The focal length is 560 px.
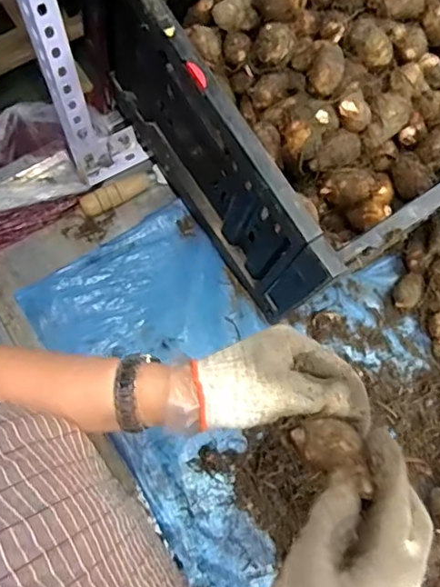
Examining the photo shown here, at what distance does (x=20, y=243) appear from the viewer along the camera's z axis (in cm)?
66.1

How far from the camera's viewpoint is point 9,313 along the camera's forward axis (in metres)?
0.629

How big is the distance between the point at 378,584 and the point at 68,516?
0.177 m

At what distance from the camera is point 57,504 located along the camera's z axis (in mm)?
306

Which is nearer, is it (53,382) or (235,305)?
(53,382)

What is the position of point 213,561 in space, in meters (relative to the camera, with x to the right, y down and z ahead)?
(-0.007, 0.268, 0.556)

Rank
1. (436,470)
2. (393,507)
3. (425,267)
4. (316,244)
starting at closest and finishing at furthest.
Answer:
(393,507) < (316,244) < (436,470) < (425,267)

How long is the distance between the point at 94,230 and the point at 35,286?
98 mm

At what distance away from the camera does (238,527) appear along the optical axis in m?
0.568

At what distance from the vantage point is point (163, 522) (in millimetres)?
565

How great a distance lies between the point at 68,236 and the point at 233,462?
1.076 ft

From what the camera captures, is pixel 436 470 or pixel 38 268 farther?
pixel 38 268

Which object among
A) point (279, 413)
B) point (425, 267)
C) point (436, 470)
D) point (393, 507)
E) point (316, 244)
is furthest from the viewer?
point (425, 267)

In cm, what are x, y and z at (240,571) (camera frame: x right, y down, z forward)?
(2.0, 27.7, 55.4)

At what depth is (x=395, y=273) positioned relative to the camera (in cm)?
67.1

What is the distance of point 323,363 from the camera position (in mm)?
390

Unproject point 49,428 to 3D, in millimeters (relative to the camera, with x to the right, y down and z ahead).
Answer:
(-111, 88, 358)

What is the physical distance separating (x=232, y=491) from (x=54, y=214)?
1.248 ft

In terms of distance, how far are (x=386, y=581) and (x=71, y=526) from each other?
0.585 ft

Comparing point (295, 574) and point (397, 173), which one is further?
point (397, 173)

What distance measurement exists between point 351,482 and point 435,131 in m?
0.449

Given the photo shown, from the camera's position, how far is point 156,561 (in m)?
0.389

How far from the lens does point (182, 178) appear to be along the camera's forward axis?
25.84 inches
